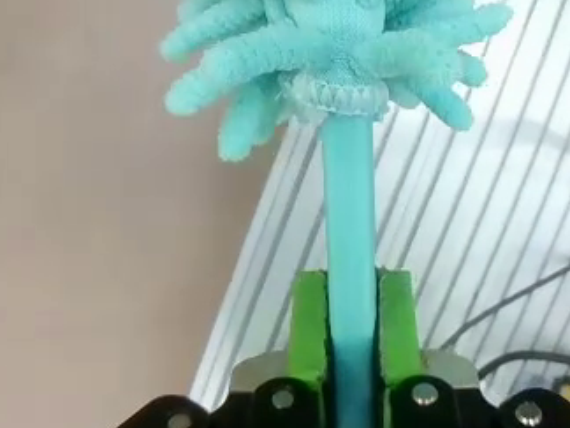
Tell me how far it is between the surface at 521,6 and the surface at 20,368.
Around 52.8 cm.

What distance separates the surface at 514,270 from the camera?
61.0 cm.

The surface at 238,36 — depth?
Approximately 10.6 cm.

Please determine whether the surface at 521,6 is closer to the camera than the surface at 273,379.
no

